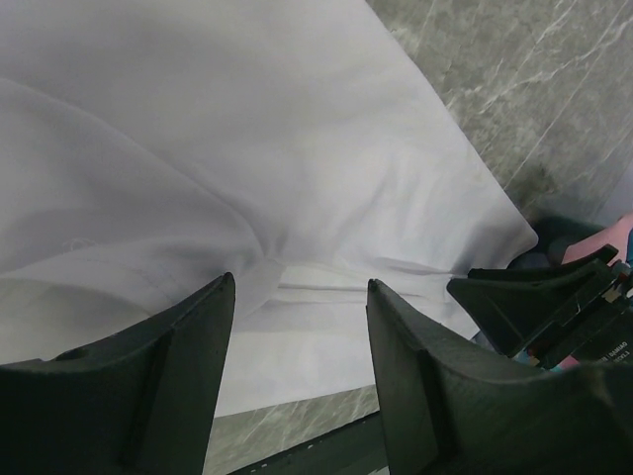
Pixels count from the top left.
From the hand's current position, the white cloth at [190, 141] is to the left.
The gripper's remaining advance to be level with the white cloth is 4 cm.
